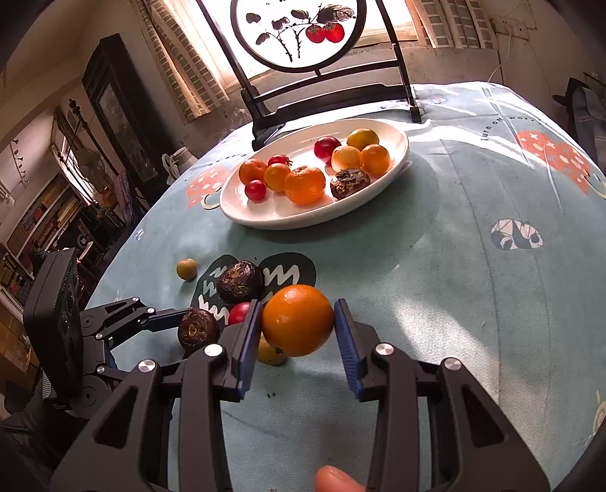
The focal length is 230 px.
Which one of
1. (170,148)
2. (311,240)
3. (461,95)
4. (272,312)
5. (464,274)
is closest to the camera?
(272,312)

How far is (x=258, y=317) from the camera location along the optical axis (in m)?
0.108

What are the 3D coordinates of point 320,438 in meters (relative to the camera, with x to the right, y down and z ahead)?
(0.012, 0.115, 0.105)

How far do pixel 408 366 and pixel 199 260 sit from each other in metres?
0.272

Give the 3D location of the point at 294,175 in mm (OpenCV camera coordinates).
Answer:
(-5, -75, 236)

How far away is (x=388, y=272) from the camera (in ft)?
0.546

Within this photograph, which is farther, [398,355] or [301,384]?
[301,384]

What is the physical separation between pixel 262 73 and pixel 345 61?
1.349 ft

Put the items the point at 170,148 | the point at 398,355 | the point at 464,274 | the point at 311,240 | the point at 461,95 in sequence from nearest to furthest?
the point at 398,355 < the point at 464,274 < the point at 311,240 < the point at 461,95 < the point at 170,148

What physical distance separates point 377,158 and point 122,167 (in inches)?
84.89

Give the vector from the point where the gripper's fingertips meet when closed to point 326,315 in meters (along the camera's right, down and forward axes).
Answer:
(0.012, -0.003, -0.018)

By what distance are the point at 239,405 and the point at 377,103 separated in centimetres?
59.1

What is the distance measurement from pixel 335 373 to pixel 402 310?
60 millimetres

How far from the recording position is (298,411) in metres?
0.123

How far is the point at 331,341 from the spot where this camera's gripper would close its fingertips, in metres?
0.041

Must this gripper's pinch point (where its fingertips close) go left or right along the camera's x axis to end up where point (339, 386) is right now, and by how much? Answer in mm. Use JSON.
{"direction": "right", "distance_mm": 23}

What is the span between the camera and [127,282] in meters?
0.329

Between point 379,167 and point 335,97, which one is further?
point 335,97

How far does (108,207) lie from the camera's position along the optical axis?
210.4cm

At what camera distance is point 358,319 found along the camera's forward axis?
0.152m

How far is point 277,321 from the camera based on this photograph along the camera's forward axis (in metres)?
0.109

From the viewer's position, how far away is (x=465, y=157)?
206 millimetres

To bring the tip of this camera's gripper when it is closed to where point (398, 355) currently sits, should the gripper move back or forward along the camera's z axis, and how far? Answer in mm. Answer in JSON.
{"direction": "back", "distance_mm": 59}

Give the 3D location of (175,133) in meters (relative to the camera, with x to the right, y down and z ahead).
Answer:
(-0.893, -0.815, 1.356)

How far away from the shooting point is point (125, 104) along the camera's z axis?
99.7 cm

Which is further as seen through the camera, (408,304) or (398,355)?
(408,304)

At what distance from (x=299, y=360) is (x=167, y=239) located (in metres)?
0.321
